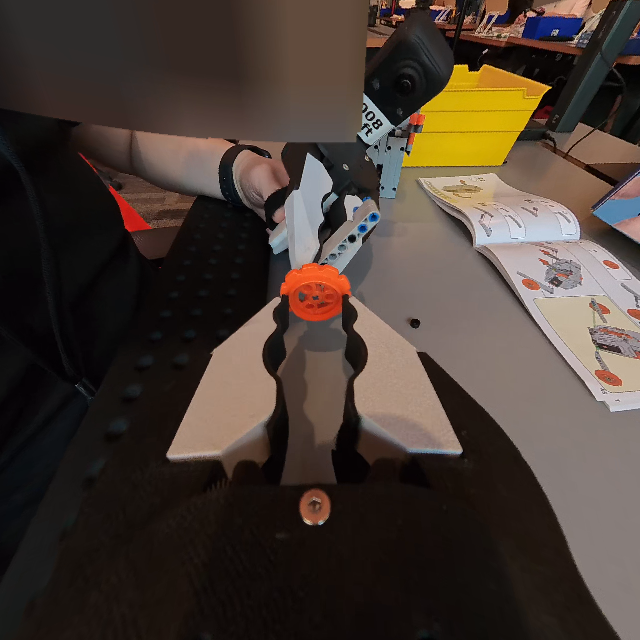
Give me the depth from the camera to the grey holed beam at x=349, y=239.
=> approx. 6.2 inches
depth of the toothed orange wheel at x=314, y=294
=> approx. 5.6 inches
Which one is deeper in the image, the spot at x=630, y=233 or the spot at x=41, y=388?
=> the spot at x=630, y=233
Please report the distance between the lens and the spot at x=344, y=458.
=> approx. 6.3 inches
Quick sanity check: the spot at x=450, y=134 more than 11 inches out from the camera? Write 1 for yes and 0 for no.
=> 1
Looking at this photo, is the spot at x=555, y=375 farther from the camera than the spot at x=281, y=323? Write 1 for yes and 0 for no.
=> 1
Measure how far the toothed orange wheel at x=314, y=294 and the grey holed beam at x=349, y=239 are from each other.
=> approx. 1.7 inches
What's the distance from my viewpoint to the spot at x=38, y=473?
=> approx. 6.5 inches
